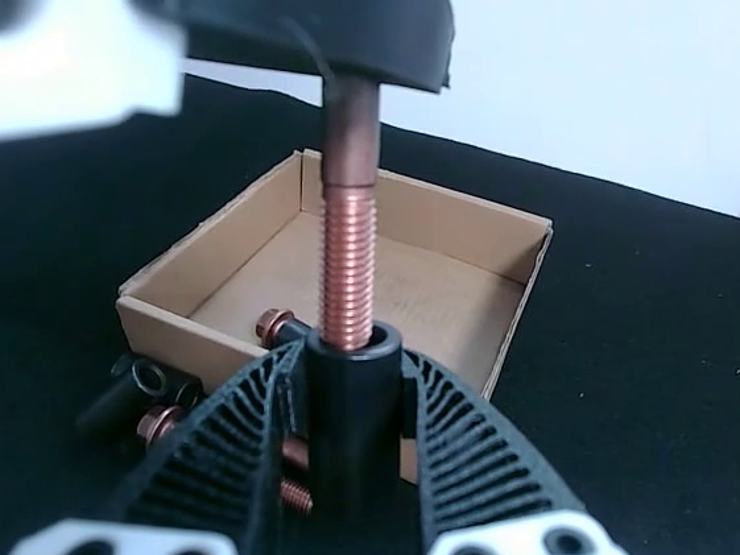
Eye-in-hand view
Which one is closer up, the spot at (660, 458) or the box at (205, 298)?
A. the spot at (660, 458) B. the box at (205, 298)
A
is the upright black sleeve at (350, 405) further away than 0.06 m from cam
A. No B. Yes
B
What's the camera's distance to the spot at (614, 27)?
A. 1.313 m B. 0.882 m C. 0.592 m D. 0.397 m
D
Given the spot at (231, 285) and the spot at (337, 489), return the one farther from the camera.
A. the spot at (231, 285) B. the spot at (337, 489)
A
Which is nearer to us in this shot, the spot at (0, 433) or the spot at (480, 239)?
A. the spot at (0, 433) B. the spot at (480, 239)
A
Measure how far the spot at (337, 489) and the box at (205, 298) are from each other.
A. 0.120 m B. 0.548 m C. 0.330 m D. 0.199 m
D
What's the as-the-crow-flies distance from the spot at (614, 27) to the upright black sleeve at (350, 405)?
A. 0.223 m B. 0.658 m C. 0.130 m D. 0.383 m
D
